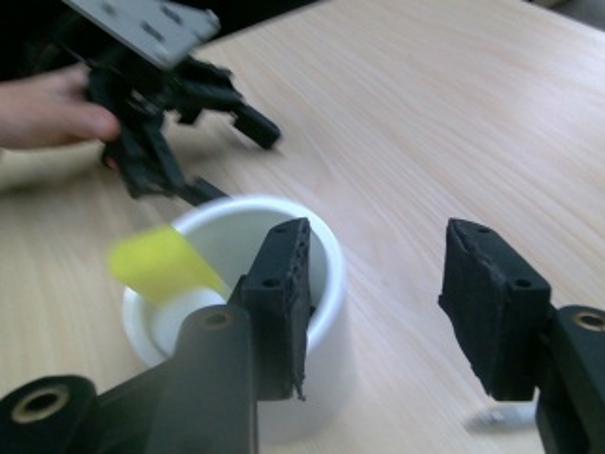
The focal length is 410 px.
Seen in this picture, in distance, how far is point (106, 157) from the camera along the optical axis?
1.199 ft

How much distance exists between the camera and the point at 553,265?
245 millimetres

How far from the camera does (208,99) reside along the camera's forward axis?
0.322m

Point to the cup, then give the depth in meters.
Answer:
(324, 369), 0.168 meters

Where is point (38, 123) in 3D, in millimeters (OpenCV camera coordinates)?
(-172, -68, 285)

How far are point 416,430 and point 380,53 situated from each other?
0.373 m

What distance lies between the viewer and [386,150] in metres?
0.337

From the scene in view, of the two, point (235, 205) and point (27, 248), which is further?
point (27, 248)

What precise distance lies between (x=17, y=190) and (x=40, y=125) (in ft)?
0.406

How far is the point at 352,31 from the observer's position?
1.564ft

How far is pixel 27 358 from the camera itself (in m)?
0.269

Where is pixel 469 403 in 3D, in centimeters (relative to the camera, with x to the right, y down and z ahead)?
(8.7, 9.2, 20.5)

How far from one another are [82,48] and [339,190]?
198 mm

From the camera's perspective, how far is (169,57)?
0.800 ft

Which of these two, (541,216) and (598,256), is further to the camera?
(541,216)

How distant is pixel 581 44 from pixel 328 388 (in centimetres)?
43.0

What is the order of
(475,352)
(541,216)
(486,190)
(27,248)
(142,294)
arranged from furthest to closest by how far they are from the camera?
(27,248) > (486,190) > (541,216) > (142,294) > (475,352)

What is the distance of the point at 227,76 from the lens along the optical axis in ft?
1.103
